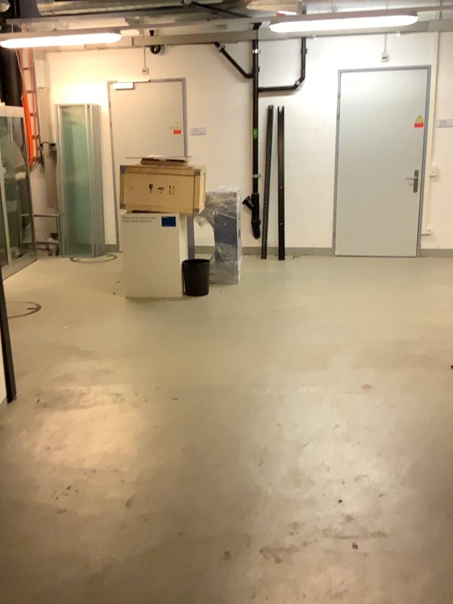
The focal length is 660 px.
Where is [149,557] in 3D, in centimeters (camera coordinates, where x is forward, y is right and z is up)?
(269, -31, -104)

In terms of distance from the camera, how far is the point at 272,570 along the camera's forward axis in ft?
8.55

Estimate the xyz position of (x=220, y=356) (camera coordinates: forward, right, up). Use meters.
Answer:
(4.91, -0.05, -0.40)

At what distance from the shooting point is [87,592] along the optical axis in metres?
2.49

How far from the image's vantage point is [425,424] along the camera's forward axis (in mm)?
3843

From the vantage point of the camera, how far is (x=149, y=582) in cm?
254

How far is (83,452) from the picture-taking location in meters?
3.57

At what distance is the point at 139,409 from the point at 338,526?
162 centimetres

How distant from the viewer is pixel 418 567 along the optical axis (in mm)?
2623

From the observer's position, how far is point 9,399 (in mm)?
4161

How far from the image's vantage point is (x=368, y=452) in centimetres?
353

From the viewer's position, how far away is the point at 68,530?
114 inches

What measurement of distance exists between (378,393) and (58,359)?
2289 mm

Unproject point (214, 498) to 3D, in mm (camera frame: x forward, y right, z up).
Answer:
(3115, -59, -925)
